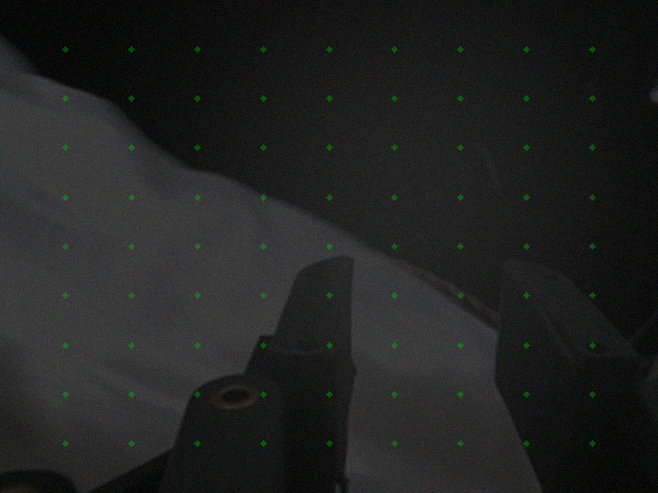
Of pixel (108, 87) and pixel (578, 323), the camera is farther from pixel (108, 87).
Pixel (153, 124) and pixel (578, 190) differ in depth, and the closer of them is pixel (153, 124).
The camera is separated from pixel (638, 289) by 6 ft.
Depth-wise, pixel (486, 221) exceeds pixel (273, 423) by 6 ft.
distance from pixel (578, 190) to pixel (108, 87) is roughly 5 ft
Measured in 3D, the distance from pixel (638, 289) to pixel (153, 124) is 5 ft.
